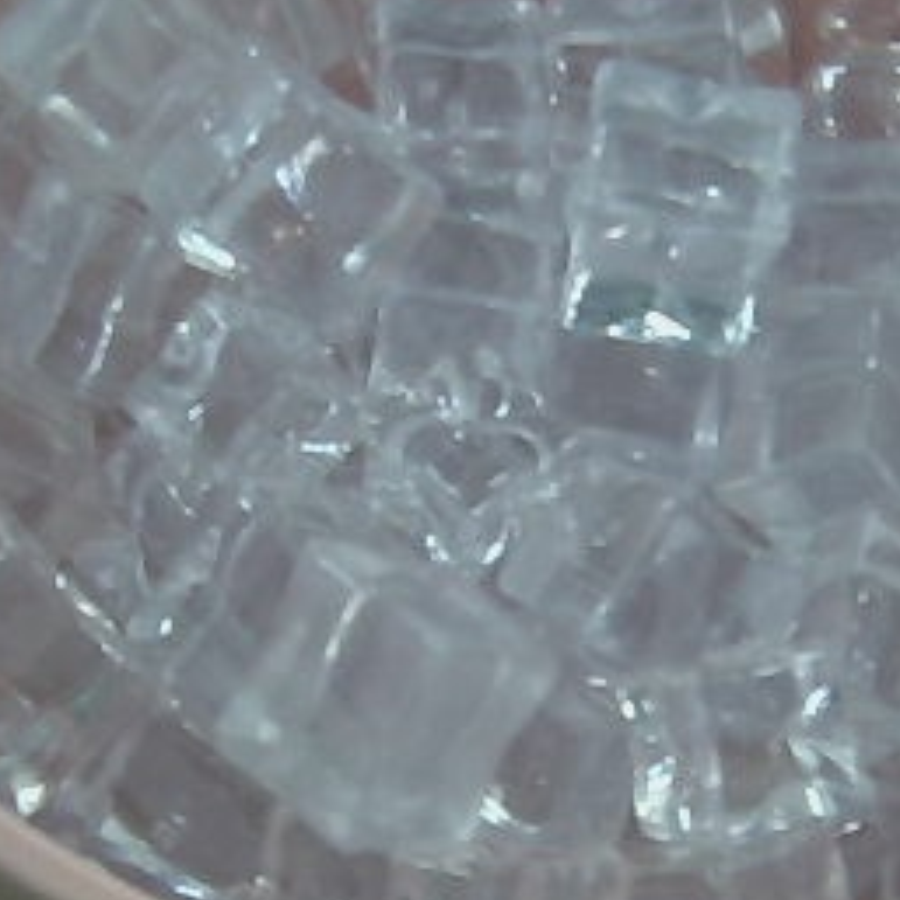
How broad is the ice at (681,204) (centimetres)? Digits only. 2.7
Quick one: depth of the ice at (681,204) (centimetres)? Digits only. 19.4
